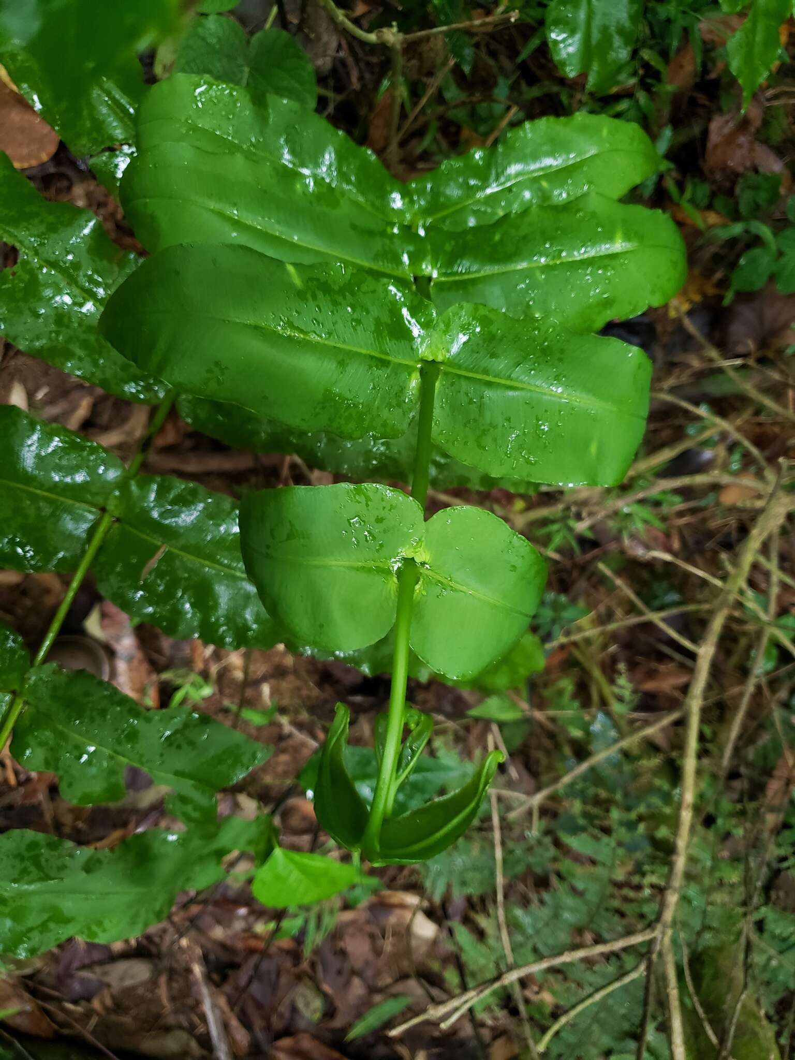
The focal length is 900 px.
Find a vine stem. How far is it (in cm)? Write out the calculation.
Location: (404, 620)
Edges: (374, 849), (429, 362)
Span in the image = sqrt((429 - 374)**2 + (849 - 362)**2) = 490 px
Real span ~ 19.6 cm
Distance from the camera = focal length * real span / span in the image = 900 * 19.6 / 490 = 36.0 cm
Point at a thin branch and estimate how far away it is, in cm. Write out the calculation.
Location: (514, 977)
Edges: (387, 1032), (656, 929)
Span in the image = sqrt((656 - 387)**2 + (1032 - 929)**2) = 288 px
Real span ~ 16.4 cm
Distance from the camera = focal length * real span / span in the image = 900 * 16.4 / 288 = 51.2 cm
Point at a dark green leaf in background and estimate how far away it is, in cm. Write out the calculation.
Location: (124, 739)
Edges: (20, 718), (245, 775)
Span in the image = sqrt((245 - 20)**2 + (775 - 718)**2) = 232 px
Real span ~ 11.7 cm
Distance from the camera = focal length * real span / span in the image = 900 * 11.7 / 232 = 45.4 cm
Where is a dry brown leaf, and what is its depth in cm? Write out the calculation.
Location: (127, 656)
Edges: (104, 600), (155, 706)
Span in the image = sqrt((155 - 104)**2 + (706 - 600)**2) = 118 px
Real span ~ 7.9 cm
Distance from the camera = focal length * real span / span in the image = 900 * 7.9 / 118 = 60.3 cm
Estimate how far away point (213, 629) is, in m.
0.46
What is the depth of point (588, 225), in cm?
41.3
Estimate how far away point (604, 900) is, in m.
0.63
